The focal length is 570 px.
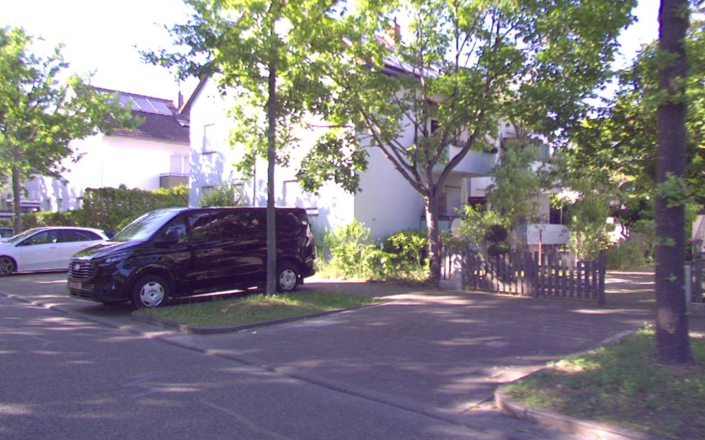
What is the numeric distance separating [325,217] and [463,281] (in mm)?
8644

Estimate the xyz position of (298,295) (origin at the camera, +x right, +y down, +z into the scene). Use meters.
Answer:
(-1.07, 1.49, 11.72)

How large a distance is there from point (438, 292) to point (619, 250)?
10117 millimetres

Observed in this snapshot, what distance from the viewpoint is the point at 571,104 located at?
11.2 meters

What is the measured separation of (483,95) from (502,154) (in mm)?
14074

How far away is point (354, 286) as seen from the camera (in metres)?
13.8

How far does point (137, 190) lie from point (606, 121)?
31661 mm

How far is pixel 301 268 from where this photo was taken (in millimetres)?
13288

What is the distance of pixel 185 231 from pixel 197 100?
1575cm

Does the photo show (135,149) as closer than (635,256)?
No

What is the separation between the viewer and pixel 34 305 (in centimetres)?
1245

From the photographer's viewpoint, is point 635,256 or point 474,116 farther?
point 635,256

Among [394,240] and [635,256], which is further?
[635,256]

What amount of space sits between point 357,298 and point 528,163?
1208 centimetres

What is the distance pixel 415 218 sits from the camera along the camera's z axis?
21.5m

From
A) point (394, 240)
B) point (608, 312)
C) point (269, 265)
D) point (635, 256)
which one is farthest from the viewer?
point (635, 256)

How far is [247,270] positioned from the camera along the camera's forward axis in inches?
482

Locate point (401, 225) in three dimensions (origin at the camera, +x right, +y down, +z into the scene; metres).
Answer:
(1.80, 0.20, 20.91)

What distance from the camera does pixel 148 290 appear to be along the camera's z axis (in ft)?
35.3

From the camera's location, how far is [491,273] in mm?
13803

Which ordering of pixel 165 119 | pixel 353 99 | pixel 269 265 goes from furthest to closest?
pixel 165 119
pixel 353 99
pixel 269 265

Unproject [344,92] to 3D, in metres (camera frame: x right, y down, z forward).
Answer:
(-0.16, -2.74, 12.65)

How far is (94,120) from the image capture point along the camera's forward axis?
21.7m
